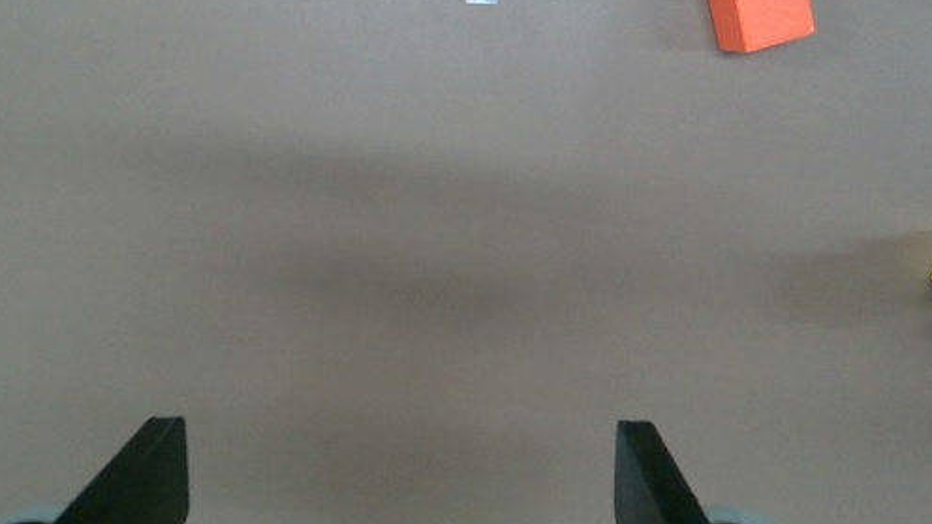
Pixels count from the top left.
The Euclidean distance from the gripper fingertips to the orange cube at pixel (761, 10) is 16.8 in.
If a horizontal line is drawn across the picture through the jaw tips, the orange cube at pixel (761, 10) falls above it.
